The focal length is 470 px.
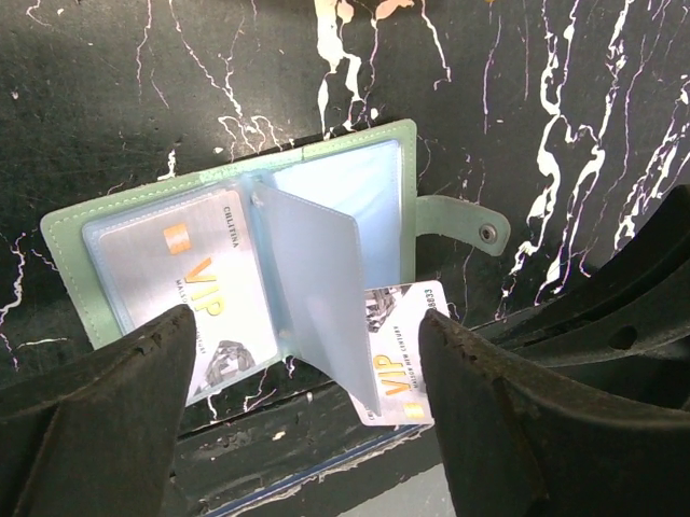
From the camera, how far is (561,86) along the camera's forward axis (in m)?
0.263

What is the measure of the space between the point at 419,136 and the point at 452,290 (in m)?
0.102

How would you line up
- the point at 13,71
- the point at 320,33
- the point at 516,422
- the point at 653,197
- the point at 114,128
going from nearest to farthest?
the point at 516,422
the point at 13,71
the point at 114,128
the point at 320,33
the point at 653,197

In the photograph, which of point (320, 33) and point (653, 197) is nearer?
point (320, 33)

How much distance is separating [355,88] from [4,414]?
17.3 centimetres

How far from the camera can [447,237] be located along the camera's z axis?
0.265 m

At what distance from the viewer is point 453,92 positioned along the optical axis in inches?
8.88

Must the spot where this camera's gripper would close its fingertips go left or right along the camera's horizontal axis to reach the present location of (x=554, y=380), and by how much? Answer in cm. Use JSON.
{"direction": "right", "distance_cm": 5.3}

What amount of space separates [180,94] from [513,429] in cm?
14.9

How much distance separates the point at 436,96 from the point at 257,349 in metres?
0.145

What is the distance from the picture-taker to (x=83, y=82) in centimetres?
14.6

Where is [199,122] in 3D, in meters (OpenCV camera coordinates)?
(-0.054, -0.051, 0.171)

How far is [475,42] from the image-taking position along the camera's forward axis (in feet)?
0.725

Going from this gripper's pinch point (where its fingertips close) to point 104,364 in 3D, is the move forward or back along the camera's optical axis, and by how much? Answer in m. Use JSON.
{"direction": "back", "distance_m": 0.056}

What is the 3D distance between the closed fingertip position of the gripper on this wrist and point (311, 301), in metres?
0.046

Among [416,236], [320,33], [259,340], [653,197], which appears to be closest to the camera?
[320,33]

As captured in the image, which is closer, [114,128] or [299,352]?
[114,128]

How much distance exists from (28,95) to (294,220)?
0.096 m

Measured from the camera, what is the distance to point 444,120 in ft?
0.754

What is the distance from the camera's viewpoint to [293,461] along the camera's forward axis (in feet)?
0.917

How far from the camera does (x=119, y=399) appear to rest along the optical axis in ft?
0.285

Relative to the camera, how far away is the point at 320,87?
19.0 centimetres

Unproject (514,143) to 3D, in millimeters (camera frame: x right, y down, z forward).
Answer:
(92, -63, 262)

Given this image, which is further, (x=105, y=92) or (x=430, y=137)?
(x=430, y=137)

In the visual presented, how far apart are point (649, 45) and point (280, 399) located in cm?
29.7

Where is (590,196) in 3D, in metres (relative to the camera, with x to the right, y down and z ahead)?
(0.162, -0.041, 0.320)

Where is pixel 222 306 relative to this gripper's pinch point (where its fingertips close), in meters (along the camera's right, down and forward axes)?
(-0.039, 0.001, 0.046)
